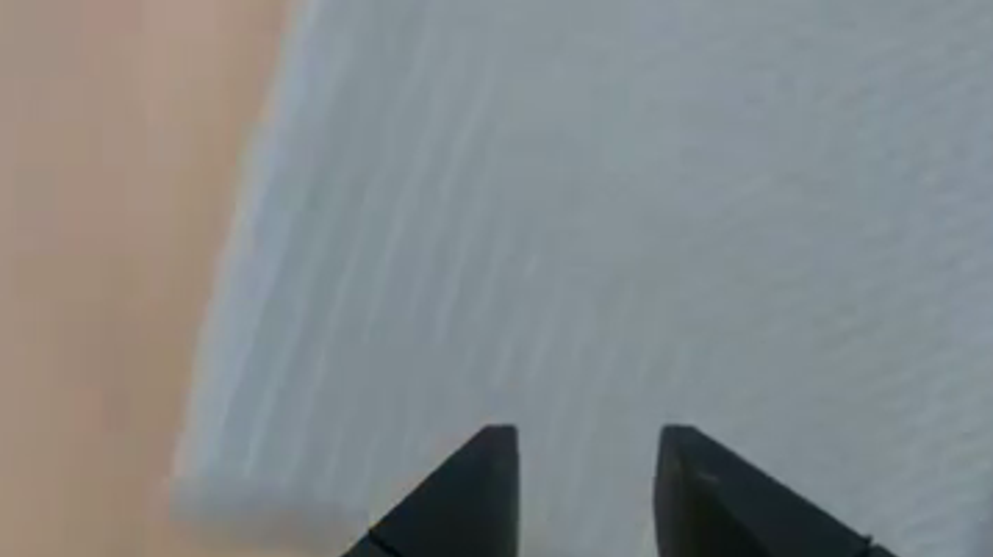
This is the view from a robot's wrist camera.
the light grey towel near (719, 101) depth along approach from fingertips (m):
0.098
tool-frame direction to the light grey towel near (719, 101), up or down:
up
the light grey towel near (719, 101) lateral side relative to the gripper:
right
